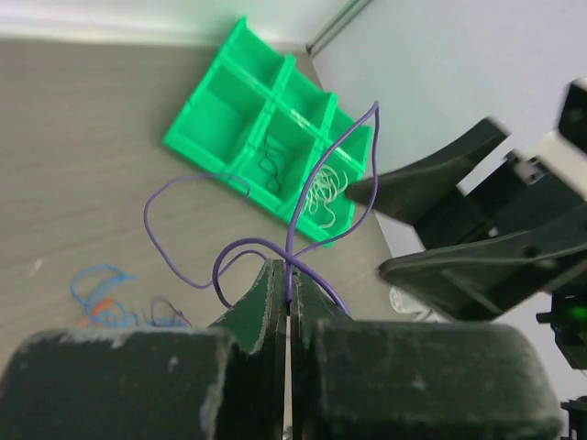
[request] If I'm looking through this camera, how far away is pixel column 533, row 320 in mm?
[reply] 685 millimetres
[request] Depth estimate for pixel column 215, row 46, please. Answer in mm.
[reply] 729 millimetres
[request] Tell me how far into the scene pixel column 574, row 247 sits, measured from the camera. Answer in mm.
[reply] 184 millimetres
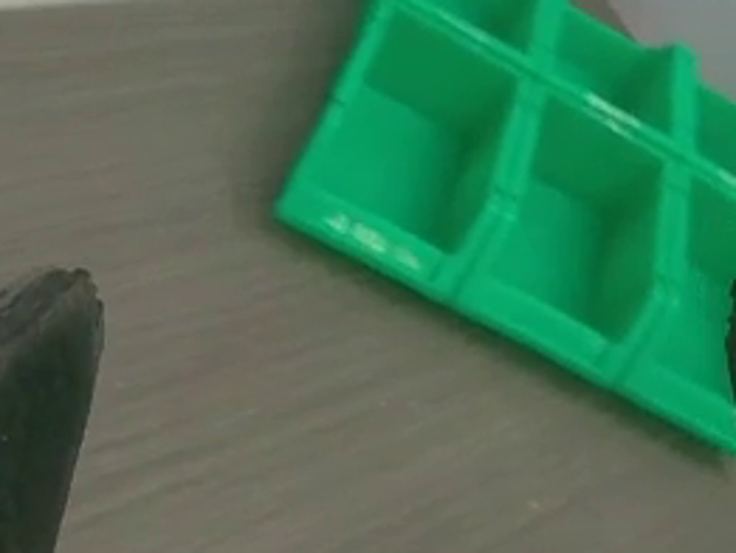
[request] If I'm looking through this camera, how far away is pixel column 500, row 424 in mm?
[reply] 676 millimetres
[request] Depth estimate for pixel column 528, row 390, please. Answer in mm.
[reply] 699 millimetres
[request] Tell me how far into the scene pixel column 669, row 311 sits, measured from the camera. Answer in mm.
[reply] 684 millimetres
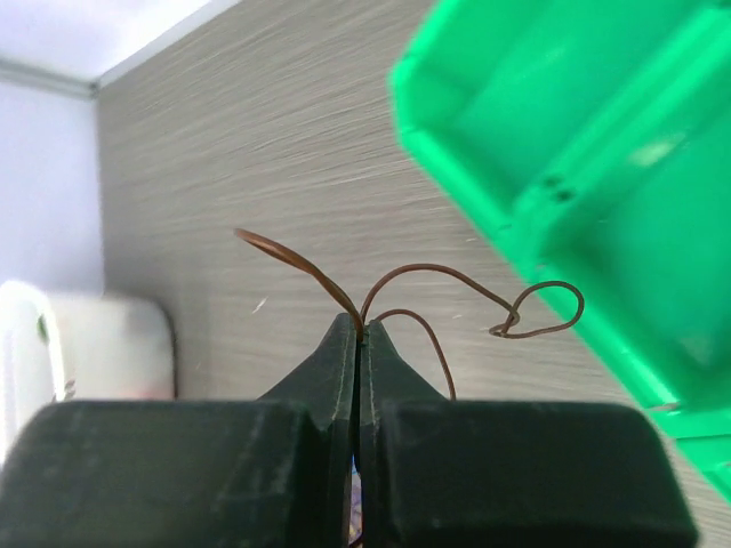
[request] If I'm looking through this camera, how far away is pixel column 32, row 172 in mm?
[reply] 719 millimetres
[request] Depth estimate for pixel column 231, row 332, please. Answer in mm.
[reply] 516 millimetres
[request] Tell me how far into the scene pixel column 447, row 37 sits, measured from the camera. Answer in mm.
[reply] 250 millimetres
